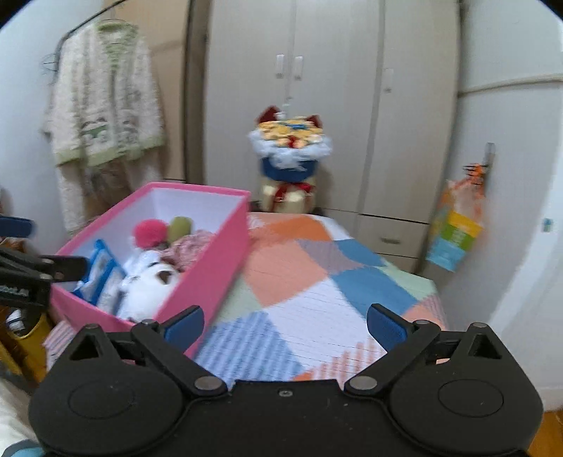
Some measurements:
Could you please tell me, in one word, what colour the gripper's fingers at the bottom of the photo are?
Black
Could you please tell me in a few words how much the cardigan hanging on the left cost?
Can't tell from the photo.
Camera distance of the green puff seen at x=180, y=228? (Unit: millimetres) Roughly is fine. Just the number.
374
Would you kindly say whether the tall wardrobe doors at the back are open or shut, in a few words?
They are shut.
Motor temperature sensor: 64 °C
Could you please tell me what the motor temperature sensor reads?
The motor temperature sensor reads 64 °C.
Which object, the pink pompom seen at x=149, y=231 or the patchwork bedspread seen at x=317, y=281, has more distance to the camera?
patchwork bedspread
